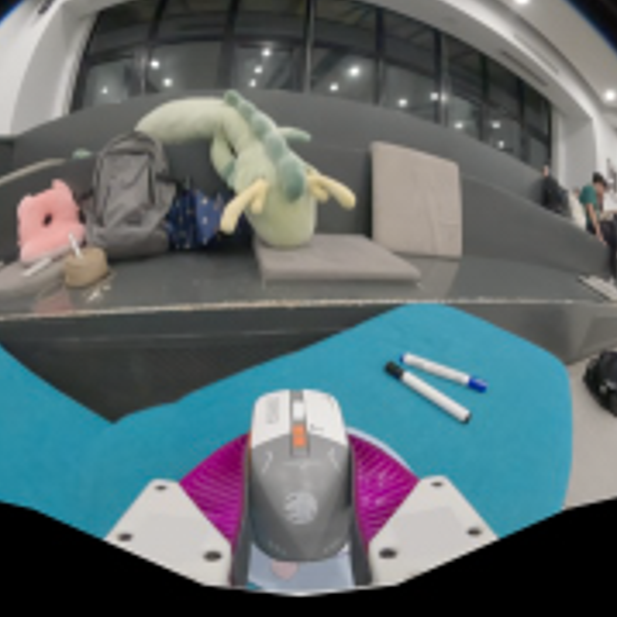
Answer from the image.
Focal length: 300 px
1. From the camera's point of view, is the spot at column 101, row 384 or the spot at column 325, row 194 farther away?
The spot at column 325, row 194.
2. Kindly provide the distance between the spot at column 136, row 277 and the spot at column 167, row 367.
Roughly 0.286 m.
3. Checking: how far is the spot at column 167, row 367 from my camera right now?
Roughly 0.603 m.
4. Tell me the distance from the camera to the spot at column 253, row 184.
Roughly 0.760 m.
